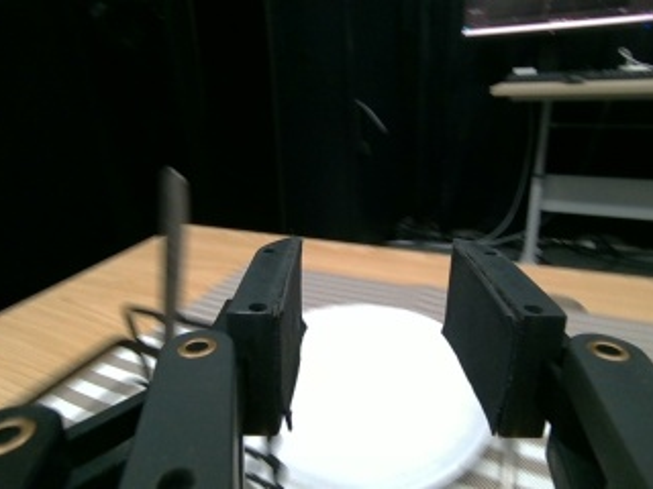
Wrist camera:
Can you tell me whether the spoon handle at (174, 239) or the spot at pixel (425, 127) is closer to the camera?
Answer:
the spoon handle at (174, 239)
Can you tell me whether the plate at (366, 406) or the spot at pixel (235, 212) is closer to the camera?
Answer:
the plate at (366, 406)
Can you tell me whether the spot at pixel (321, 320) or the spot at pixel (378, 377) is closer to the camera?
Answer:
the spot at pixel (378, 377)
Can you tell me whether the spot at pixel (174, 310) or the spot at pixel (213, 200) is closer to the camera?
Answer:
the spot at pixel (174, 310)
